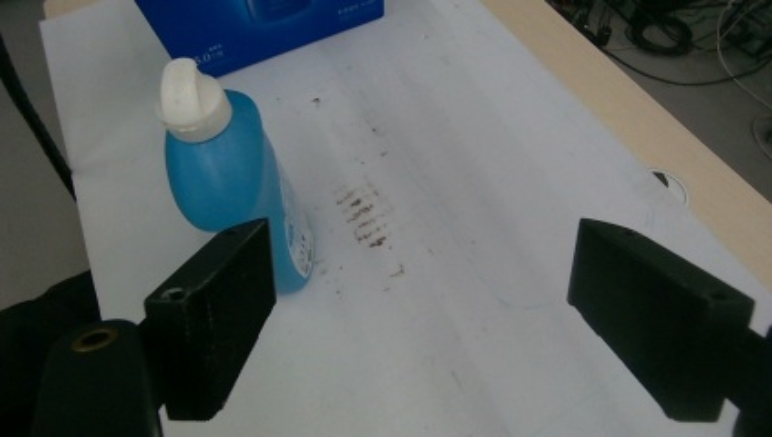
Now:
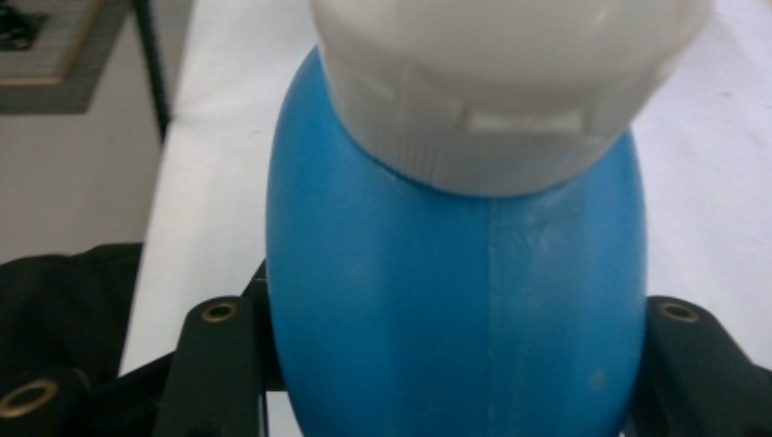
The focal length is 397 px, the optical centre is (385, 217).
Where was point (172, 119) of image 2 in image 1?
[72, 171]
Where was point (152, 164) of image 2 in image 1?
[64, 235]
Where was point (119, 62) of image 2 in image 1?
out of view
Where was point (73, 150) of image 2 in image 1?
out of view
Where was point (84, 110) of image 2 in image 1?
out of view
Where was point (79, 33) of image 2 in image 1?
out of view
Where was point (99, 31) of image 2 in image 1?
out of view
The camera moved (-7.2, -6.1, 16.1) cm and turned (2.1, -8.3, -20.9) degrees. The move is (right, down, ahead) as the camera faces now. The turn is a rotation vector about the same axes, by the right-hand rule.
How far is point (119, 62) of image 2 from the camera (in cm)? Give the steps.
In image 1: out of view, so can't triangulate
Depth by eye ≈ 130.1 cm
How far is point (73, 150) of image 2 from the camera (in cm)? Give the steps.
In image 1: out of view, so can't triangulate
Depth by eye ≈ 112.9 cm
